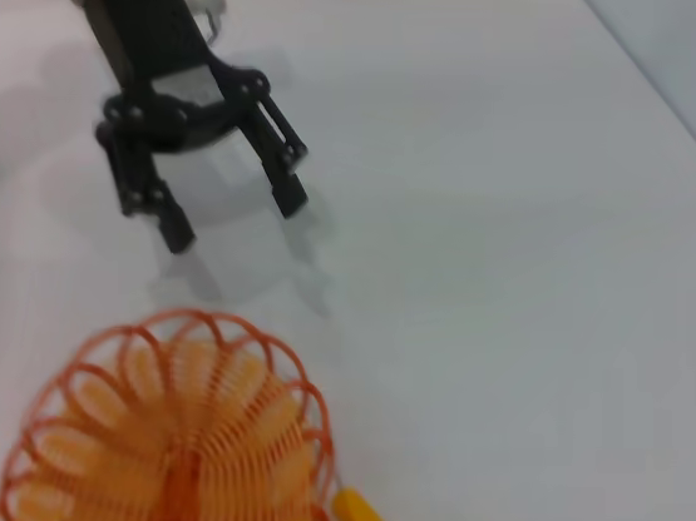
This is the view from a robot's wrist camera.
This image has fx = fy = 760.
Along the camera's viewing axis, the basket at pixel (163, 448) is 35 cm out.
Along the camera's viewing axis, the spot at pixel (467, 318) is 44 cm out.
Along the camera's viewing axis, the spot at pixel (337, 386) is 39 cm out.
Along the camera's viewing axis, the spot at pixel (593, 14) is 72 cm out.
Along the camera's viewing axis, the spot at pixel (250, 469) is 35 cm out.
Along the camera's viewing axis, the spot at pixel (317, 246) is 46 cm out.
